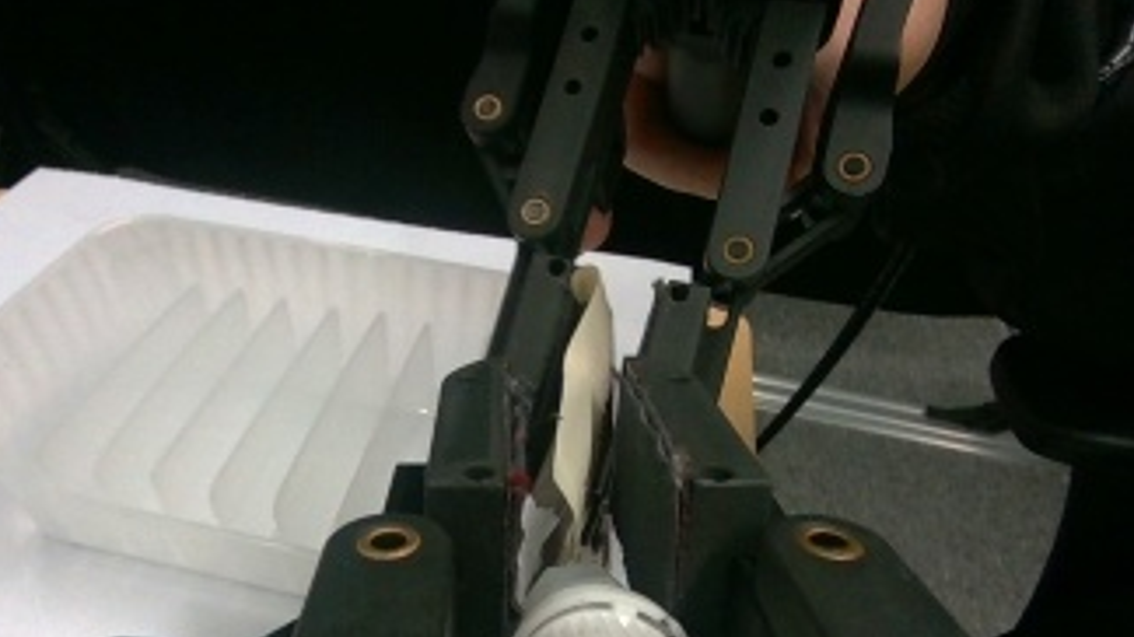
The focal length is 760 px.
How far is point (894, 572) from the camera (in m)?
0.069
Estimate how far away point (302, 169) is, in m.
1.232
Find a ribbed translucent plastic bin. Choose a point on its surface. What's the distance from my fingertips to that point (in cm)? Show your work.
Where the fingertips would meet: at (558, 450), depth: about 11.4 cm
Ribbed translucent plastic bin: at (197, 383), depth: about 33.4 cm
Ahead = object depth - fingertip depth = 33.4 - 11.4 = 22.0 cm
Right of the fingertips: about -14.0 cm
Down from the fingertips: about -1.5 cm
Total distance = sqrt(ahead^2 + right^2 + down^2) = sqrt(22.0^2 + (-14.0)^2 + (-1.5)^2) = 26.1 cm
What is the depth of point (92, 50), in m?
1.220
